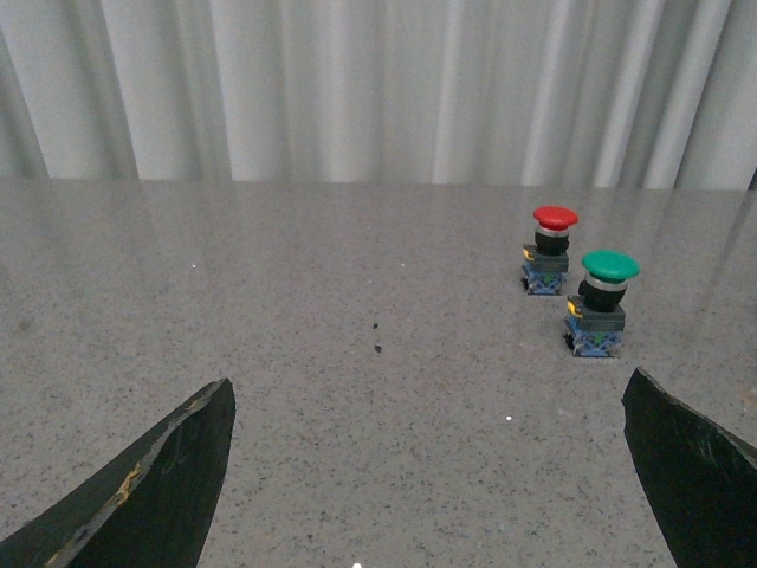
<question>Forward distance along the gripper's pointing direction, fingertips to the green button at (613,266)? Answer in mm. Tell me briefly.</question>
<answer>Looks like 212 mm.</answer>
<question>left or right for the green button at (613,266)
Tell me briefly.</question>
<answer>Hmm, right.</answer>
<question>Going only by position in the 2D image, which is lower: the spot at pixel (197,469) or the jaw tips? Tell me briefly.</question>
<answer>The spot at pixel (197,469) is lower in the 2D image.</answer>
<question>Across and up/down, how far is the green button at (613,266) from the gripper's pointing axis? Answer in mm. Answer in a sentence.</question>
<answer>It's 154 mm to the right and 79 mm down in the gripper's frame.</answer>
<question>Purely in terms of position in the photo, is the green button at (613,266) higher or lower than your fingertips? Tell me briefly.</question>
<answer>In the photo, the green button at (613,266) appears higher than the fingertips.</answer>
